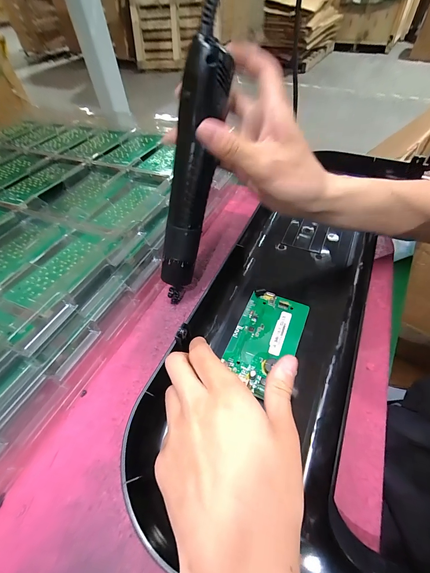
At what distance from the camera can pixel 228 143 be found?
0.209m

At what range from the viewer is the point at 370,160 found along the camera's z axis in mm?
390

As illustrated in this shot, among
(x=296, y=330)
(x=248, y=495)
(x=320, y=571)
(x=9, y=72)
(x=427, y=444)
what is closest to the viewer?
(x=248, y=495)

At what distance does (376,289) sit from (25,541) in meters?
0.368

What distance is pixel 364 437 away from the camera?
0.703 feet

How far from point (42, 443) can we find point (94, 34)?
608 millimetres

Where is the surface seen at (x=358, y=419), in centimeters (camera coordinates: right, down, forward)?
(11.6, 10.8, 22.3)

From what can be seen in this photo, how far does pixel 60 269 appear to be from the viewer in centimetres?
27.4

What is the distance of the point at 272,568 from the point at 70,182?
1.367 feet

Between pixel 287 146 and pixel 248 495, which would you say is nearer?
pixel 248 495

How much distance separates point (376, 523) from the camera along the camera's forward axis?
0.604ft

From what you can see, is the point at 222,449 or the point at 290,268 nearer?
the point at 222,449

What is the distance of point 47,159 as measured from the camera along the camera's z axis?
407mm

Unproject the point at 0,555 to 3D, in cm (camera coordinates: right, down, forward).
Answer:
(-14.3, 18.0, 18.3)

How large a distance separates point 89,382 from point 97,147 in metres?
0.348

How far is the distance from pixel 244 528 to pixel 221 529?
0.034 feet

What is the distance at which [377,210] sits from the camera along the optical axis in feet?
0.827

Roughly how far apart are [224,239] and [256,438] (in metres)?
0.256

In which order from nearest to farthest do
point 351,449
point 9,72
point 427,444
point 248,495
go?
point 248,495 < point 351,449 < point 427,444 < point 9,72

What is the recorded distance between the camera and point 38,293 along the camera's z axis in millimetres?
250

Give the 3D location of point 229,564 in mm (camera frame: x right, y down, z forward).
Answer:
(6, 120, 119)

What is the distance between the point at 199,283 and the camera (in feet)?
1.063
